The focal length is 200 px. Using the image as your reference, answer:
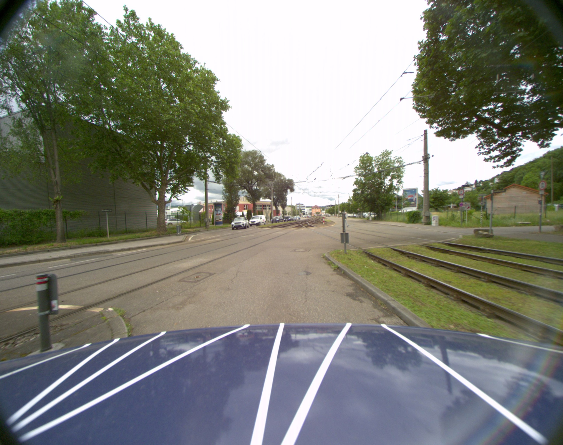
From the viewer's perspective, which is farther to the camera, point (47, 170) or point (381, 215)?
point (381, 215)

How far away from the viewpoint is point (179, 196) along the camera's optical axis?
2700cm

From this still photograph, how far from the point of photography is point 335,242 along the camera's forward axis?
404 inches

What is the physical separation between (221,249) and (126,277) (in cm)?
490

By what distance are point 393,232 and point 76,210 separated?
30.0 metres

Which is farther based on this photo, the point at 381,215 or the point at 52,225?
the point at 381,215

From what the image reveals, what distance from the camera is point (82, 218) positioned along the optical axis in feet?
61.3

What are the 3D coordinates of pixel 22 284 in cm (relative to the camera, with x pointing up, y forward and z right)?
(-170, 561, -739)

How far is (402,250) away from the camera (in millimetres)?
7977

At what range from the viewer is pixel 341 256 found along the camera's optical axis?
259 inches

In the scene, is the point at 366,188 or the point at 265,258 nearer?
the point at 265,258

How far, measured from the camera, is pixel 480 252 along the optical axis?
296 inches

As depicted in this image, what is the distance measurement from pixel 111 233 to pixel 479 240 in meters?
30.5

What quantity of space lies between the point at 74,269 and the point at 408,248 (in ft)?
42.9

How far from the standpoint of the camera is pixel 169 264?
759 centimetres

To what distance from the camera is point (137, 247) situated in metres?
11.8

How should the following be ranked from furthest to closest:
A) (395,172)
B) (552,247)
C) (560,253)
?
(395,172), (552,247), (560,253)

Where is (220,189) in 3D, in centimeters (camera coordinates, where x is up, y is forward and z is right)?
(542, 3017, -946)

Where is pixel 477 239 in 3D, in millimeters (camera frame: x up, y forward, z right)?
(-726, 9959, 9794)

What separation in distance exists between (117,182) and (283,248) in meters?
26.3

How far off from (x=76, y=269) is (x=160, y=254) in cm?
283

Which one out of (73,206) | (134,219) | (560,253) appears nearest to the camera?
(560,253)

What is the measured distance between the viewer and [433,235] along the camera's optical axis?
11994mm
